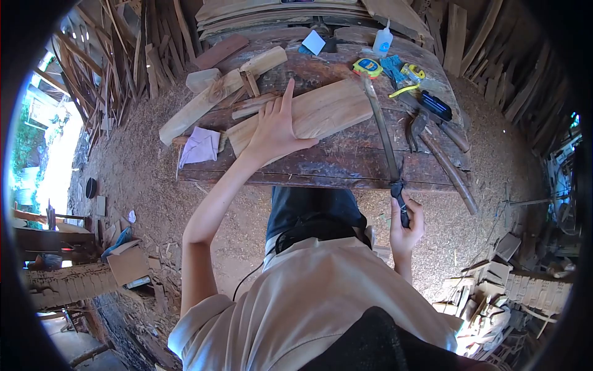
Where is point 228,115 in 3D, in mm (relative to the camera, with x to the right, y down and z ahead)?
(-173, -176, 413)

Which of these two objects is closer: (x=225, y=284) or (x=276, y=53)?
(x=276, y=53)

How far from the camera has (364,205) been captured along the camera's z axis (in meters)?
1.238

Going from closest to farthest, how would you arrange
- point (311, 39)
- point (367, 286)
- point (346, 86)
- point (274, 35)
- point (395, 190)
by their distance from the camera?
point (367, 286) < point (395, 190) < point (346, 86) < point (311, 39) < point (274, 35)

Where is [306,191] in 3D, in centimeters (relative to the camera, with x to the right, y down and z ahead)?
(2.3, 1.1, 67.2)

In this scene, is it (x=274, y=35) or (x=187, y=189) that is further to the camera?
(x=187, y=189)

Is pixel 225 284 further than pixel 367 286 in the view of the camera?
Yes

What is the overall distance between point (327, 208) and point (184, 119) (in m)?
0.509

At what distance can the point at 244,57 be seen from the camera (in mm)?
444

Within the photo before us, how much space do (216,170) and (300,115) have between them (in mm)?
217

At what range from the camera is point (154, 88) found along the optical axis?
4.421ft

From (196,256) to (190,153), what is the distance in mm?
233

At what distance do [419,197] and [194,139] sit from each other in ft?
4.739

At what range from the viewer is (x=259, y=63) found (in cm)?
38.6

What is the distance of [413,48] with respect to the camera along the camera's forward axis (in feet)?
1.465

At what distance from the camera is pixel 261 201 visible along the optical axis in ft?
4.232

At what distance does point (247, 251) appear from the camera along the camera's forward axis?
123.0cm

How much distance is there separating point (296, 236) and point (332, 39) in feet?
1.981

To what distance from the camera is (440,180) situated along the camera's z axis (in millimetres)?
377

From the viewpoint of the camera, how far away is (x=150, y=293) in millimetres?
1087

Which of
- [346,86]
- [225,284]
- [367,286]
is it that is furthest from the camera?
[225,284]

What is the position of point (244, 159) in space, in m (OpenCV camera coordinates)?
(-0.097, -0.051, 0.324)

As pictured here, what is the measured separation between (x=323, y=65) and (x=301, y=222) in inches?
17.10
